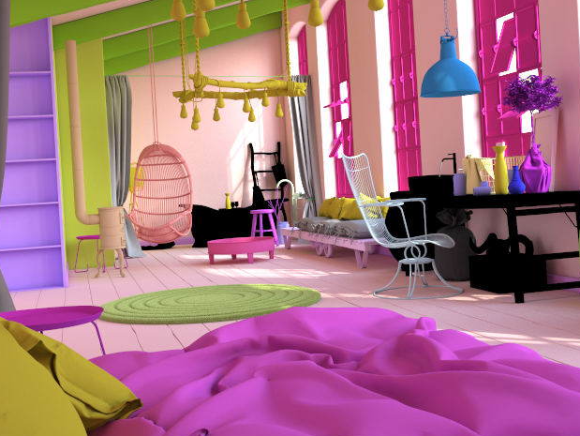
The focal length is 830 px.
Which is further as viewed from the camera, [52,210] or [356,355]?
[52,210]

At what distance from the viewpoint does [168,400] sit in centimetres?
239

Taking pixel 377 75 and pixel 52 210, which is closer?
pixel 52 210

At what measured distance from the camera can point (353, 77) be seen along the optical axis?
1146 cm

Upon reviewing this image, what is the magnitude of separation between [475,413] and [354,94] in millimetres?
9553

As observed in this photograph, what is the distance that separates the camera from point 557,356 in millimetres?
4426

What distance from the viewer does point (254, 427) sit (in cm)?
205

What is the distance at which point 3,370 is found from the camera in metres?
1.78

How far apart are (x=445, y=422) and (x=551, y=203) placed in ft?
14.8

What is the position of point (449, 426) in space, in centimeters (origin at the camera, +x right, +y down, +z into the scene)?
(40, 52, 211)

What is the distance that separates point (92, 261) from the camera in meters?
11.3

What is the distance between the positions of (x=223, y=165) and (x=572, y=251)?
935 centimetres

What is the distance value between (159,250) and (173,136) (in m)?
2.26

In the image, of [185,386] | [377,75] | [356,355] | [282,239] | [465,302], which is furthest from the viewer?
[282,239]

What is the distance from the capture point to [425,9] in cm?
903

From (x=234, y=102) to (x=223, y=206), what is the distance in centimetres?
189

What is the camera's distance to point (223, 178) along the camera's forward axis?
15.0 meters

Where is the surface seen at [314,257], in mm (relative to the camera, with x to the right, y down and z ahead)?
(321, 514, 10913)

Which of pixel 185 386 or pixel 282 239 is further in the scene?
pixel 282 239

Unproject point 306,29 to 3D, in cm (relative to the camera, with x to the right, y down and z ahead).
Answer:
(28, -309, 1351)

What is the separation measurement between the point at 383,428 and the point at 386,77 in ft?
29.3

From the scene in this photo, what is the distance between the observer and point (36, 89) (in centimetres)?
917

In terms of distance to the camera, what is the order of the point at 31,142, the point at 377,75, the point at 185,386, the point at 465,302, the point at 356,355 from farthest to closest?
the point at 377,75
the point at 31,142
the point at 465,302
the point at 356,355
the point at 185,386
